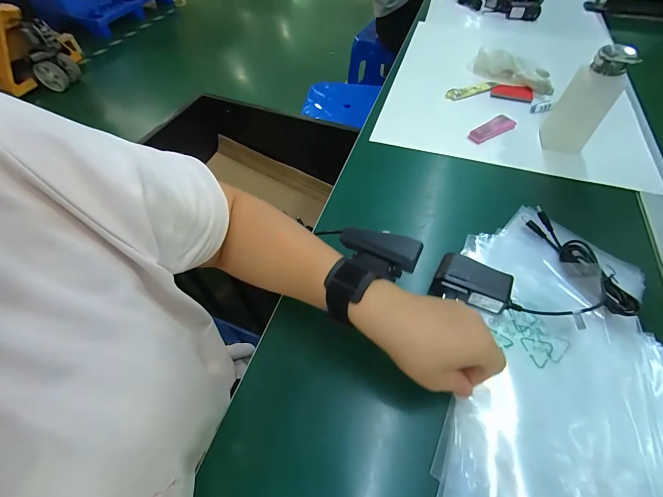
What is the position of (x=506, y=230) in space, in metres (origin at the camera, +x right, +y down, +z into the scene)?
(0.219, -0.022, 0.386)

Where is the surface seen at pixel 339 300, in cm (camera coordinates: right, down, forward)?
(0.7, 4.1, 24.4)

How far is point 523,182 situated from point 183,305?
1.567 feet

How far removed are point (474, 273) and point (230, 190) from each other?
26.6cm

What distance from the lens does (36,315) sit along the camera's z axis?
131 millimetres

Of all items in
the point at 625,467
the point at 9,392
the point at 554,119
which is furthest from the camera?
the point at 554,119

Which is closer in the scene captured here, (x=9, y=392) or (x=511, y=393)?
(x=9, y=392)

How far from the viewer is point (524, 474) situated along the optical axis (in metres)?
0.24

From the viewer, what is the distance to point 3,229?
12.4 cm

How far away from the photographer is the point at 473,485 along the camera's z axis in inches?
9.51

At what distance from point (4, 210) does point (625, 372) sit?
44.6cm

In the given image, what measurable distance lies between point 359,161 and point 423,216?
143 millimetres

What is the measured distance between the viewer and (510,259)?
1.186 feet

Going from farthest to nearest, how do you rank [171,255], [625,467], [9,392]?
[625,467] → [171,255] → [9,392]

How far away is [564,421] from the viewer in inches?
10.34

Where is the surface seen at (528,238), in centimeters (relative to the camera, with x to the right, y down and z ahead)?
(24.3, -1.3, 38.0)

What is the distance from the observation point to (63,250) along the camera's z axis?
14.2 centimetres

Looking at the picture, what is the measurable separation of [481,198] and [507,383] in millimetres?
297

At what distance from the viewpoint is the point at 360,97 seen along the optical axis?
3.350 ft

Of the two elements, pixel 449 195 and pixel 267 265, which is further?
pixel 449 195

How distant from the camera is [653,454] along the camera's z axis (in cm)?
24.3

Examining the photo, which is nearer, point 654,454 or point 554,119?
point 654,454

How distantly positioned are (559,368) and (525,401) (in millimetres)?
48
